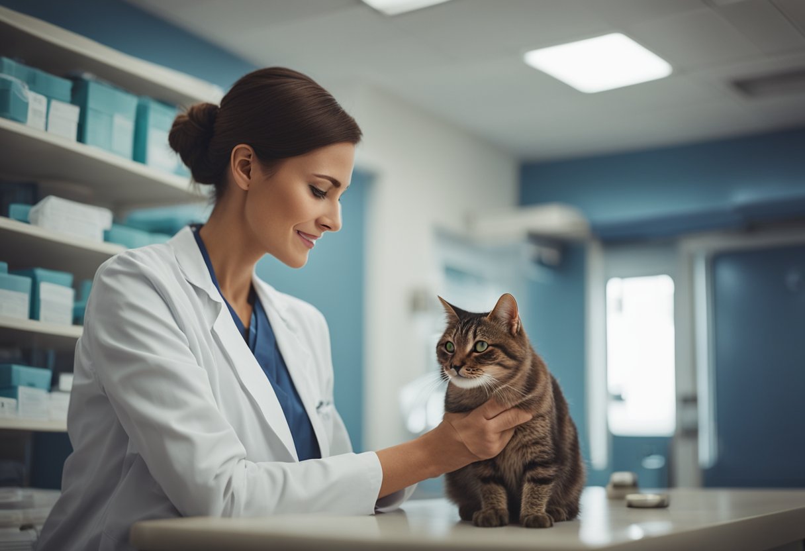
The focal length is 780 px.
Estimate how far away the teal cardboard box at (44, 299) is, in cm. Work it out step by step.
Edge pixels: (16, 274), (72, 274)
Physical span ≈ 15.5 cm
Apparent span = 72 − 16 = 56 px
Distance from the camera = focal length × physical span / apparent span = 780 × 15.5 / 56 = 215.9 cm
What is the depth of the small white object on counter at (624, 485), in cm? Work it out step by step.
Edge pixels: (606, 487), (638, 487)
Physical span ≈ 7.3 cm
Apparent span = 638 − 606 = 32 px
Distance from the camera = focal length × physical span / apparent span = 780 × 7.3 / 32 = 177.9 cm
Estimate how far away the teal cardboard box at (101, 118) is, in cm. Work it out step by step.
Edge pixels: (75, 78), (131, 159)
Physical span ≈ 29.8 cm
Apparent span = √((131 − 75)² + (159 − 78)²) = 98 px
Distance from the camera = focal length × physical span / apparent span = 780 × 29.8 / 98 = 237.2 cm
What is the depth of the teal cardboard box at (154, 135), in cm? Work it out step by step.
Edge pixels: (160, 102), (156, 169)
Physical span ≈ 21.4 cm
Apparent span = √((160 − 156)² + (169 − 102)²) = 67 px
Distance from the camera = focal length × physical span / apparent span = 780 × 21.4 / 67 = 249.1 cm
